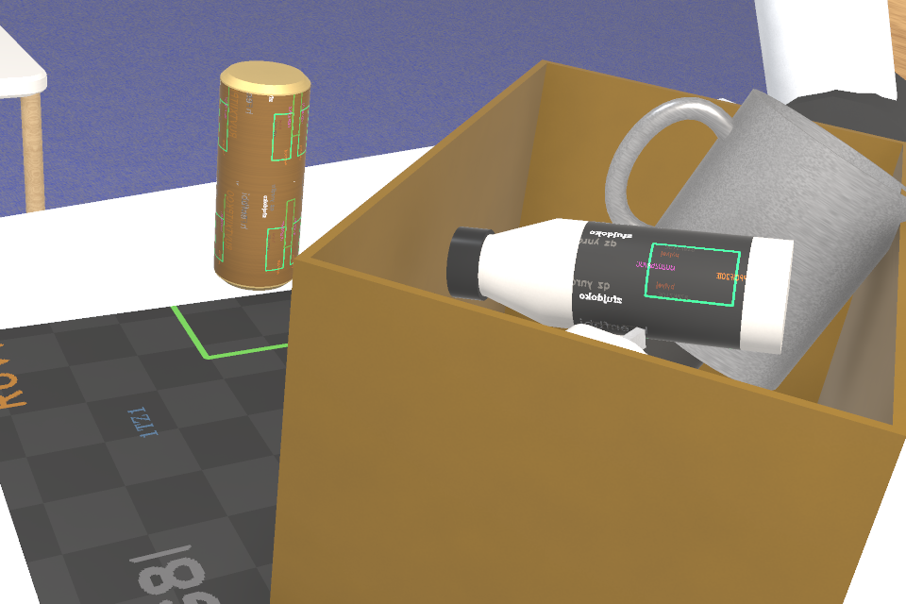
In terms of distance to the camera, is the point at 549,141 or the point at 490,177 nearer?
the point at 490,177

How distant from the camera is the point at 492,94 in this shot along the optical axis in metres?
3.385

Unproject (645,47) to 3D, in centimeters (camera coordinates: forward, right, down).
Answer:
(409.9, 68.7, -91.0)

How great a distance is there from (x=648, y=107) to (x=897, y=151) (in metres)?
0.130

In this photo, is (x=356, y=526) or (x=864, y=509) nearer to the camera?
(x=864, y=509)

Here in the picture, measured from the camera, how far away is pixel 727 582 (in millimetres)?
377

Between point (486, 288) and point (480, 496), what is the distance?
0.102m

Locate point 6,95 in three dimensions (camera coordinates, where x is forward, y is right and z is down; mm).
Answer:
(1656, -646, -298)

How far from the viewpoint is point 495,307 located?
0.681 meters

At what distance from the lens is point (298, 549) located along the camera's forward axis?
1.440ft

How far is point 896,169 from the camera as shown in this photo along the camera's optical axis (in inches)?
23.06

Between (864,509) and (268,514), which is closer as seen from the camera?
(864,509)

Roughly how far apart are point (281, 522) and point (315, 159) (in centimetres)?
237.4

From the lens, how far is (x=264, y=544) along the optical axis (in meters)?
0.511

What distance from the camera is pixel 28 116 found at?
5.565 ft

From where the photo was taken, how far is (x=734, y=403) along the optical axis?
0.350 m

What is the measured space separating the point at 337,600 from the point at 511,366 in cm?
13.4

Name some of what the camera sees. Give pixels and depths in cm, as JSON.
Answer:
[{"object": "can", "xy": [260, 173], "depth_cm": 67.7}]
